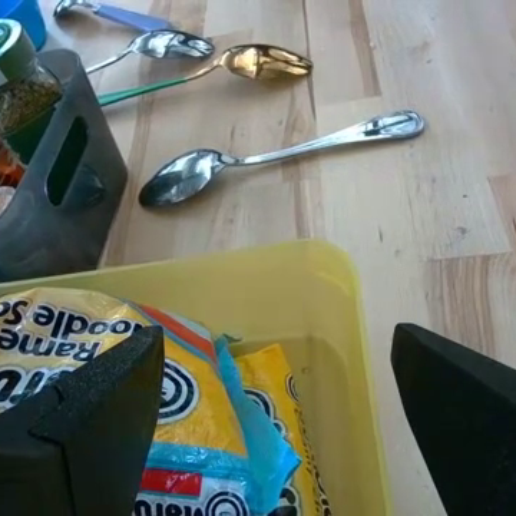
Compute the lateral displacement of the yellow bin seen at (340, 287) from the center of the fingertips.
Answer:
Around 0.029 meters to the right.
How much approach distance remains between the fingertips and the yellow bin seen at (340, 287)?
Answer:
0.070 meters from the fingertips.
